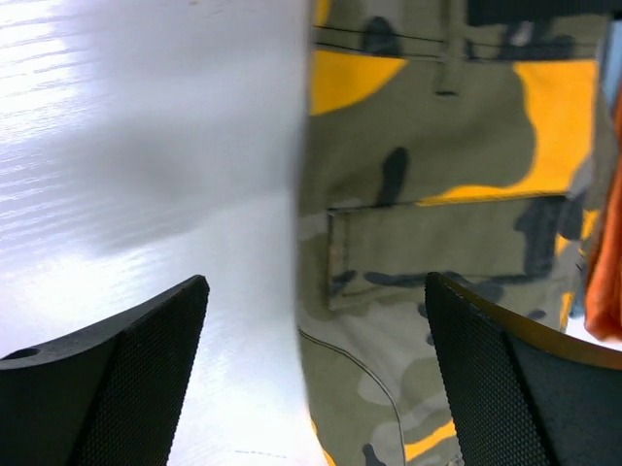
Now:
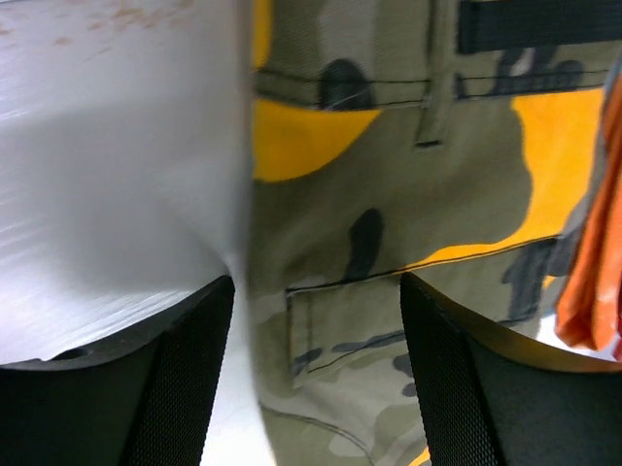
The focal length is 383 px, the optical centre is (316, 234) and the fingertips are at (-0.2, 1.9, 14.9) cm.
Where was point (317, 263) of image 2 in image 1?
[355, 187]
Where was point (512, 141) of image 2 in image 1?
[517, 99]
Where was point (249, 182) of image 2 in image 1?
[306, 116]
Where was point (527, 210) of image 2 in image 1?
[534, 161]
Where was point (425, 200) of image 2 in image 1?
[443, 143]
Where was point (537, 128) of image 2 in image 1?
[538, 90]
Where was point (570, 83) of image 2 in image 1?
[565, 53]
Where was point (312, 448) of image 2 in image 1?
[343, 384]
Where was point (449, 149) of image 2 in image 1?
[462, 100]
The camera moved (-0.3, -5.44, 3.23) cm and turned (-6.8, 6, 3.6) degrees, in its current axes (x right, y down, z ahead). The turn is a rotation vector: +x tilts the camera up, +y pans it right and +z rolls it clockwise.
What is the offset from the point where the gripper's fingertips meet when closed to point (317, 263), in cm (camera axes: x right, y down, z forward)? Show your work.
Same point in image 1: (355, 187)
Lens distortion: small
With the camera's turn undone = (355, 187) rotated by (6.8, -6, -3.6) degrees = (311, 139)
Parallax in y = 139 - 263 = -124 px
Pixels from centre = 139 - 234 = -95 px
Depth = (focal length * move down - pixels from centre * move ahead) / parallax = (383 * (-5.44) - (-95) * 3.23) / (-124) = (-2083.52 - (-306.85)) / (-124) = -1776.67 / (-124) = 14.3 cm
Right of the camera = (x - centre x) * depth / focal length = (317 - 316) * 14.3 / 383 = 0.0 cm
Down from the camera = (y - centre y) * depth / focal length = (263 - 234) * 14.3 / 383 = 1.1 cm
Offset = (right, down, depth) - fingertips = (0.0, 1.1, 14.3) - (-0.2, 1.9, 14.9) = (0.2, -0.8, -0.6) cm
Would the fingertips close on that exact spot? yes
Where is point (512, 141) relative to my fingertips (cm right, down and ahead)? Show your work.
Same point in image 1: (517, 99)
Lens distortion: small
With the camera's turn undone = (517, 99) rotated by (6.8, -6, -3.6) degrees = (467, 42)
Parallax in y = 42 - 141 = -99 px
Pixels from centre = 42 - 234 = -192 px
Depth = (focal length * move down - pixels from centre * move ahead) / parallax = (383 * (-5.44) - (-192) * 3.23) / (-99) = (-2083.52 - (-620.16)) / (-99) = -1463.36 / (-99) = 14.8 cm
Right of the camera = (x - centre x) * depth / focal length = (512 - 316) * 14.8 / 383 = 7.6 cm
Down from the camera = (y - centre y) * depth / focal length = (141 - 234) * 14.8 / 383 = -3.6 cm
Offset = (right, down, depth) - fingertips = (7.6, -3.6, 14.8) - (-0.2, 1.9, 14.9) = (7.8, -5.5, -0.1) cm
Would the fingertips close on that exact spot? no
